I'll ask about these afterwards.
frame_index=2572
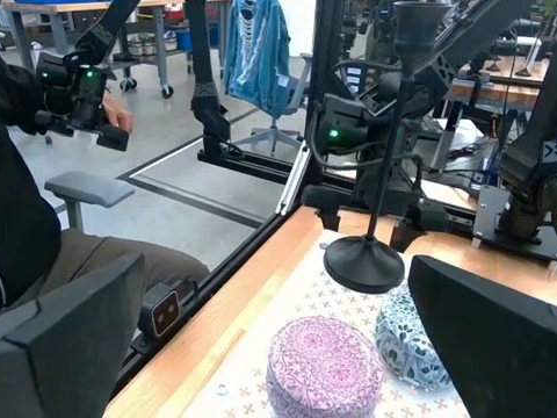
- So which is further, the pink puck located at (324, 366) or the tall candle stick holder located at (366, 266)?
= tall candle stick holder
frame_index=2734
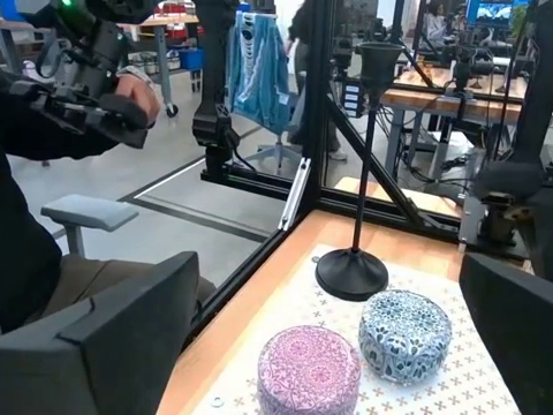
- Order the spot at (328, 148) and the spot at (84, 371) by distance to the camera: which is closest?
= spot at (84, 371)
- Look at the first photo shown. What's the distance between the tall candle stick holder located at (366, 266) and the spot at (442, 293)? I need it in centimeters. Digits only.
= 22.0
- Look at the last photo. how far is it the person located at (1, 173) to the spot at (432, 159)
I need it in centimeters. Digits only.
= 286.1
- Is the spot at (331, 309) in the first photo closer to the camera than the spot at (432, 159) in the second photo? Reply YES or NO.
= YES
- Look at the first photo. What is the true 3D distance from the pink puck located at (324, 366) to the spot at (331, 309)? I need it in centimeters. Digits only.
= 9.0
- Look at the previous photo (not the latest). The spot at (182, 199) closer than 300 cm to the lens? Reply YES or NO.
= YES
